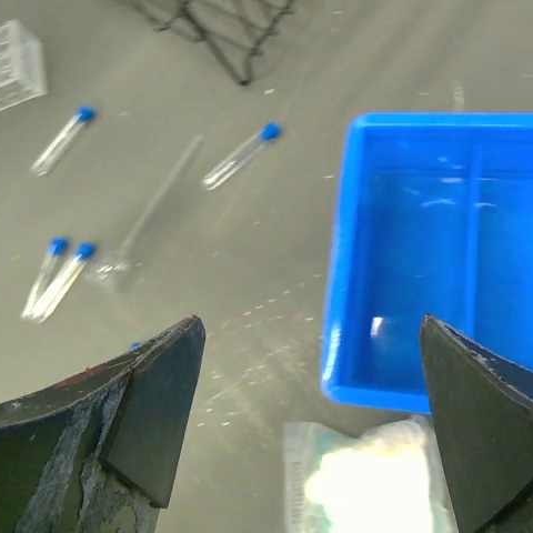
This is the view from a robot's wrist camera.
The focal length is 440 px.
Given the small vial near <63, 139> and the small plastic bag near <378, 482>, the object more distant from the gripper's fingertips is the small vial.
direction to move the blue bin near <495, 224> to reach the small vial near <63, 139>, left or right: left
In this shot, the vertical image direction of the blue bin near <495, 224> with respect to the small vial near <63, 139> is down.
